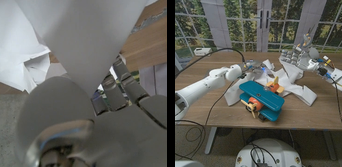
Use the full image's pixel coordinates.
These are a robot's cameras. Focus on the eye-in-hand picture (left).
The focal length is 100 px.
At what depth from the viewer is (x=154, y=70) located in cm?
36.9

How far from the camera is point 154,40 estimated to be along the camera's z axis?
21.1 cm

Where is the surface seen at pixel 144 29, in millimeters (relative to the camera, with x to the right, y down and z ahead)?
(109, -87, 177)

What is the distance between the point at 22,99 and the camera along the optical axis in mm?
826

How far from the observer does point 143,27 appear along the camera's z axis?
0.171 metres

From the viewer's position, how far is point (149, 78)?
0.380 m

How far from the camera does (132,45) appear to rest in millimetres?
223

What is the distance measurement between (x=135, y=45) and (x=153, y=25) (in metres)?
0.060

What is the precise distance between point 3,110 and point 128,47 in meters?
0.854

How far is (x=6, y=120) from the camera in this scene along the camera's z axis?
737mm

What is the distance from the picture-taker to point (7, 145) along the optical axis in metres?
0.711

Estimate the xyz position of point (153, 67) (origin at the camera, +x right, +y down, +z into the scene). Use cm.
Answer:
(26.6, -5.8, 37.4)

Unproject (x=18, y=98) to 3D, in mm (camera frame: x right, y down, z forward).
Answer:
(-482, 102, 815)

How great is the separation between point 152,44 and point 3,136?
921 mm

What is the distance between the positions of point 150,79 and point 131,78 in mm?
331

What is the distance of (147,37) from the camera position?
198 millimetres
